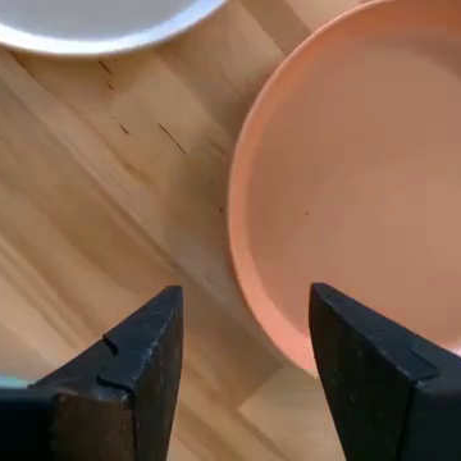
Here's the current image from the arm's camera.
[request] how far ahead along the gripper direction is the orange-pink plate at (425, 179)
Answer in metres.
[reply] 0.111 metres
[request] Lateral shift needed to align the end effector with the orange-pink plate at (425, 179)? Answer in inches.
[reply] Right by 4.0 inches
